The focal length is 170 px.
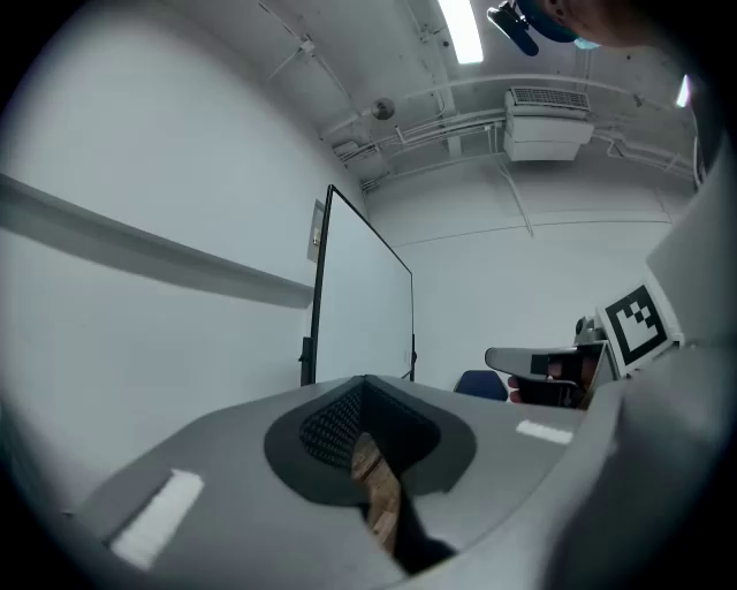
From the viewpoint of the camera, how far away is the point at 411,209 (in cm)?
201.2

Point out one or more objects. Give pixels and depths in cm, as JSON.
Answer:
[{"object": "whiteboard", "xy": [362, 299], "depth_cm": 77.4}]

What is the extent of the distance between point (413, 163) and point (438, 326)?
219.3 centimetres

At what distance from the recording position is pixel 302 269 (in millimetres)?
1172

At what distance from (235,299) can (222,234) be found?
37.7 centimetres

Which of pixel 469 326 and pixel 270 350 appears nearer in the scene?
pixel 270 350

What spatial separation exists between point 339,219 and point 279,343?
945mm

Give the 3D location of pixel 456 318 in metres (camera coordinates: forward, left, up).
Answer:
(1.579, -0.869, -0.236)

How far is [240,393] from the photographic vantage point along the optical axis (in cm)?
79.6

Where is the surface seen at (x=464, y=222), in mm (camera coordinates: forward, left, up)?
(1706, -1079, 795)

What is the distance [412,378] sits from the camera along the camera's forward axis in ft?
4.96

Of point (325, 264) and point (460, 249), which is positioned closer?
point (325, 264)

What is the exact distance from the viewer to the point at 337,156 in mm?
1680

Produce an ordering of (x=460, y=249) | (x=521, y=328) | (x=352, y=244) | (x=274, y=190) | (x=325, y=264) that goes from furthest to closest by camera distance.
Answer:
(x=460, y=249)
(x=521, y=328)
(x=274, y=190)
(x=352, y=244)
(x=325, y=264)

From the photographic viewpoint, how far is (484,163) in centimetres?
169.8

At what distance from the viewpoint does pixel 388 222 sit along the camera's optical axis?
83.21 inches

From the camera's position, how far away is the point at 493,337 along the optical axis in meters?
1.40

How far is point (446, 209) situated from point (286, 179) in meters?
1.71
